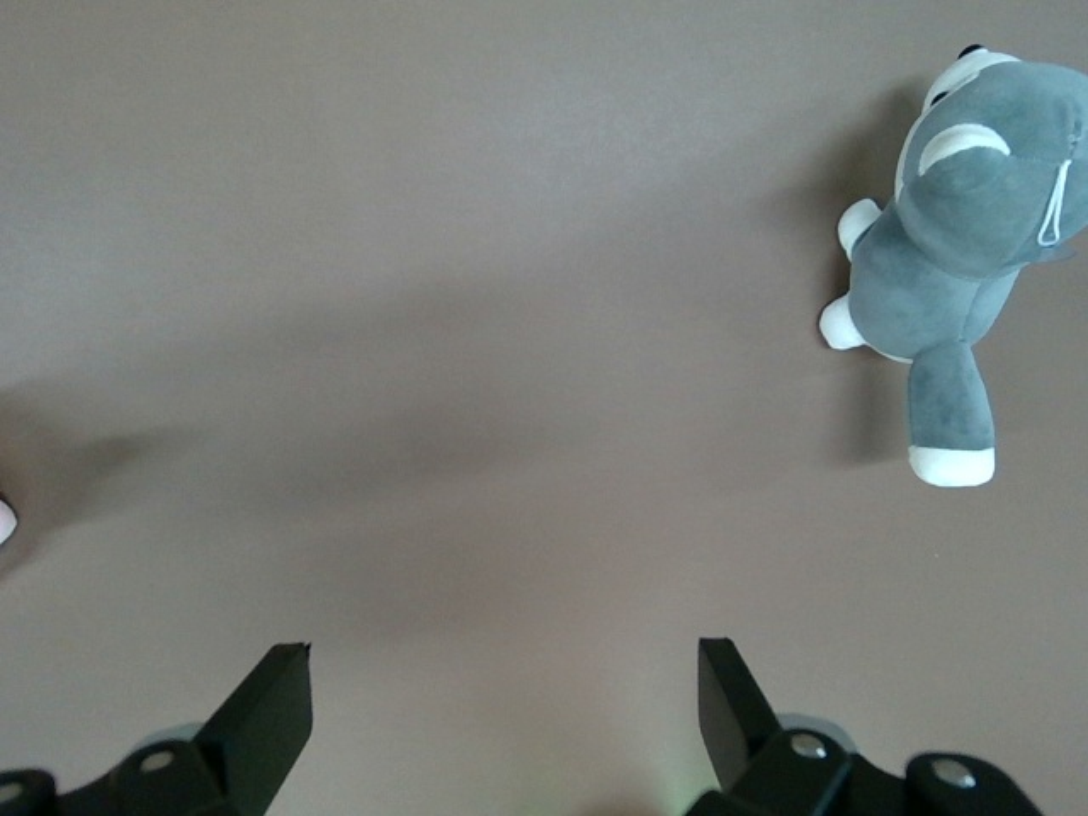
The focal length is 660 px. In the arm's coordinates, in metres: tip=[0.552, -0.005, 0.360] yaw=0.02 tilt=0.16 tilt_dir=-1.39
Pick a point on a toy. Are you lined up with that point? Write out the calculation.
Toy: pixel (991, 177)
Going straight down, the gripper lands at: (516, 358)
Offset right in the image ≈ 0.258 m
Offset up in the image ≈ 0.124 m
Image right, in the arm's axes = (cos(yaw), sin(yaw)) = (cos(0.02), sin(0.02)) = (1.000, 0.020)
Image up, in the arm's axes = (-sin(yaw), cos(yaw)) = (-0.020, 1.000)
Move = offset right * image right + offset up * image up = 0.258 * (1.000, 0.020) + 0.124 * (-0.020, 1.000) = (0.256, 0.129) m
Target = tip + move = (0.552, -0.005) + (0.256, 0.129) = (0.808, 0.124) m
Length of the move = sqrt(0.256^2 + 0.129^2) = 0.287 m
Lined up (within 0.02 m)? 0.287 >= 0.02, so no
